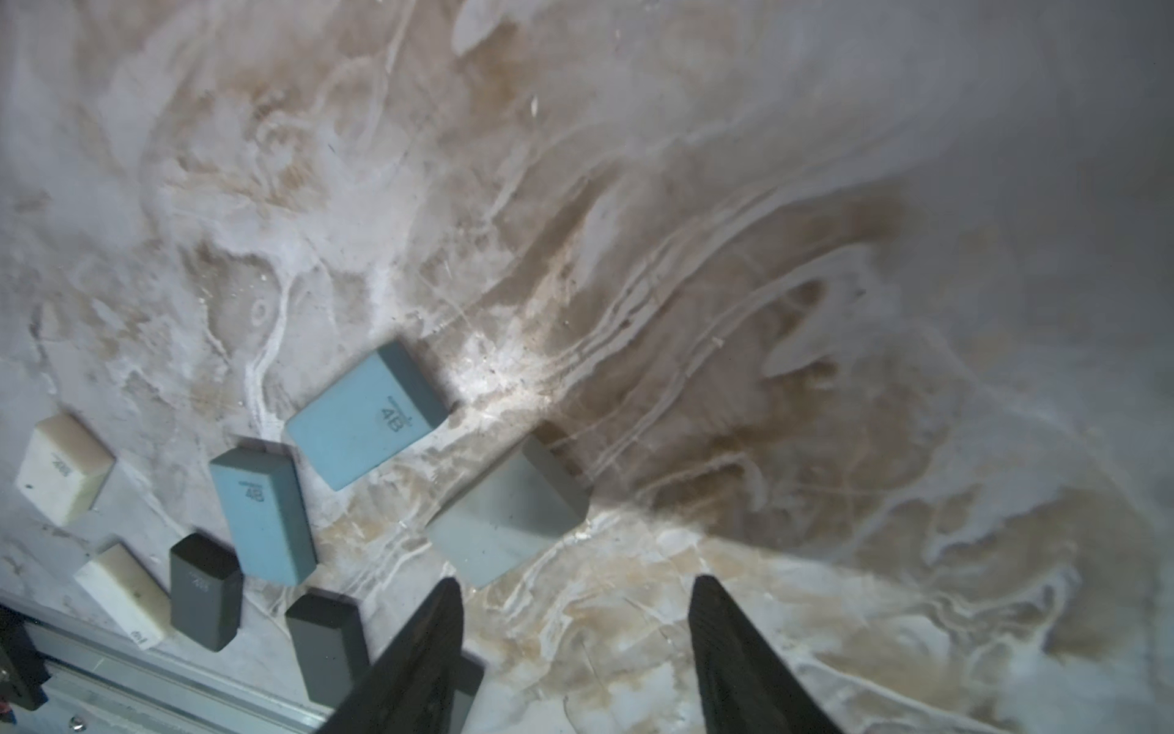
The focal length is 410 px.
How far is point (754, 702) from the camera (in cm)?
6.5
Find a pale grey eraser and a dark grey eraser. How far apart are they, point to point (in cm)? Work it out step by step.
Pale grey eraser: at (523, 506), depth: about 10.9 cm
Dark grey eraser: at (205, 569), depth: about 15.7 cm
Difference across the image: about 13.3 cm
Depth difference = 15.7 - 10.9 = 4.8 cm
Straight-line distance = sqrt(difference across the image^2 + depth difference^2) = sqrt(13.3^2 + 4.8^2) = 14.1 cm
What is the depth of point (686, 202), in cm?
8.6
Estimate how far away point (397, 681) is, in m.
0.065
